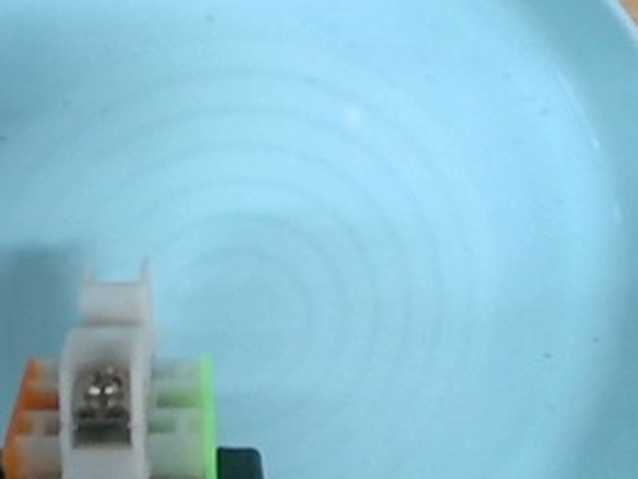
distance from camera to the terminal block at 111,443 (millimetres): 127
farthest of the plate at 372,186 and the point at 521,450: point at 521,450
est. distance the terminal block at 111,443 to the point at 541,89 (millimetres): 114
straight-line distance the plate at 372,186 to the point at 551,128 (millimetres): 39
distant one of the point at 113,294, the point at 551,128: point at 551,128
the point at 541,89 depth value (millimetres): 195
